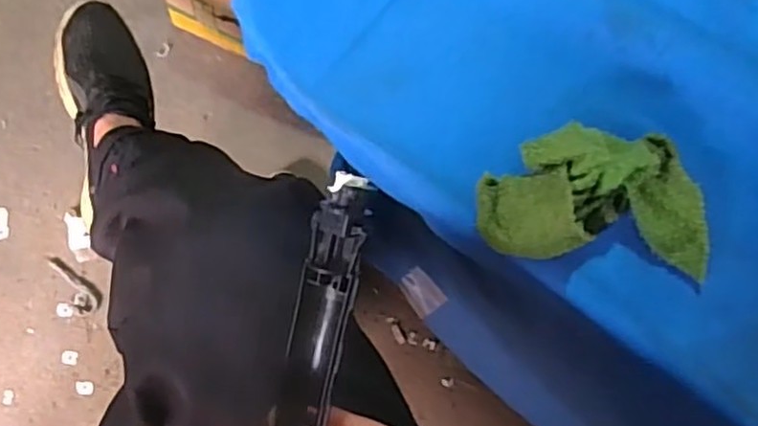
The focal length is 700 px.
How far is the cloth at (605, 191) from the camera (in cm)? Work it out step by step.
Edges: (477, 186), (706, 217)
Physical span ≈ 11.1 cm
Span in the image = √((706 - 477)² + (217 - 186)²) = 231 px
Distance from the camera = focal length · physical span / span in the image = 700 · 11.1 / 231 = 33.6 cm
